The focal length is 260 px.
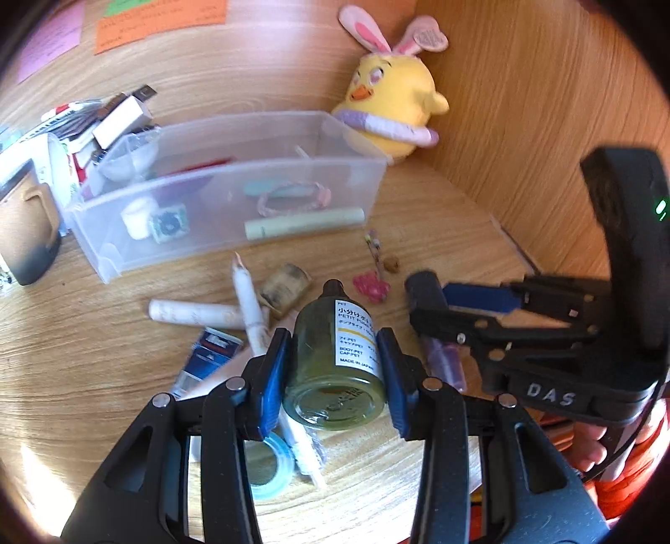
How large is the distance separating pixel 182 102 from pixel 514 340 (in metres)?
0.458

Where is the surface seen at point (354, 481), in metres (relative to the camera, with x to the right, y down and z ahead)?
(0.010, 0.109, 0.099)

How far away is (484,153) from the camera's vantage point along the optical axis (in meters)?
0.288

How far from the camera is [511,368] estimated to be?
2.83 inches

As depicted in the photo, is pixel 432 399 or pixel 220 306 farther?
pixel 220 306

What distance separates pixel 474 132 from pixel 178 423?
0.420m

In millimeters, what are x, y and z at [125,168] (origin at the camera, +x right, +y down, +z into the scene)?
(-251, -123, 214)

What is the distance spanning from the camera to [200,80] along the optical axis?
0.265m

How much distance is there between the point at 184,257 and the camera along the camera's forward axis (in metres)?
0.186

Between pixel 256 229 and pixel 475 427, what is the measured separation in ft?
0.629

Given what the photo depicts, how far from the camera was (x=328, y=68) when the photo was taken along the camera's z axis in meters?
0.332

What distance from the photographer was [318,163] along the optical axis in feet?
0.555

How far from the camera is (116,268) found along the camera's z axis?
0.514 ft

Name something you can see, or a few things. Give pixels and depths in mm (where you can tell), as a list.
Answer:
- clear plastic bin (226, 209)
- mug (25, 226)
- dark green pump bottle (335, 360): 87 mm

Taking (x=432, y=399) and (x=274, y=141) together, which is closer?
(x=432, y=399)

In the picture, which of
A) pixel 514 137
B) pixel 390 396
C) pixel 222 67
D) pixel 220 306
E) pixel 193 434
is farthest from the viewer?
pixel 222 67

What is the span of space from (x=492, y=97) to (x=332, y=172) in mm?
274

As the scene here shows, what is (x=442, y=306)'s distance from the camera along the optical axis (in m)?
0.146
